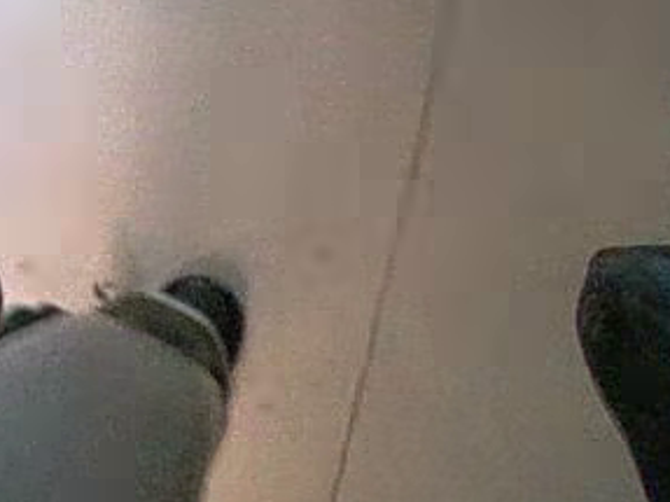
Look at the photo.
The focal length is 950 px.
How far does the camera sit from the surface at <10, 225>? 596 mm from the camera.
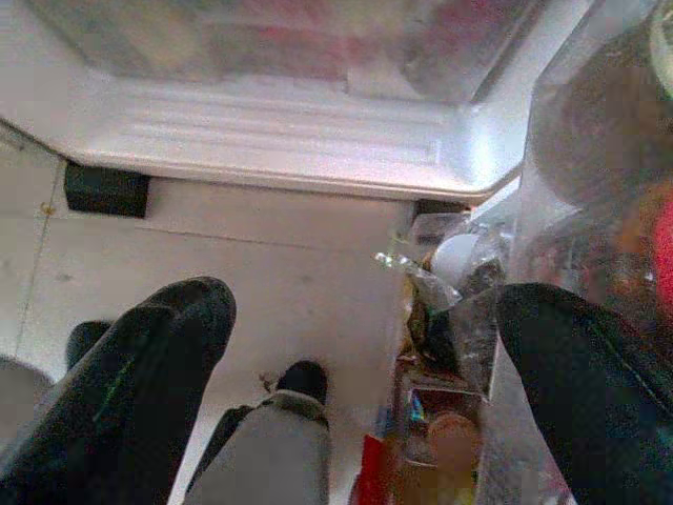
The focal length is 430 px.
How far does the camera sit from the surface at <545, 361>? 85 mm from the camera.
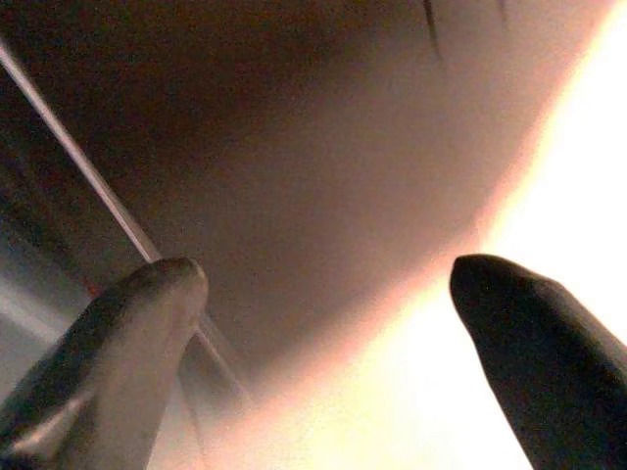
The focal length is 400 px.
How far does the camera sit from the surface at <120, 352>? 64 mm from the camera.
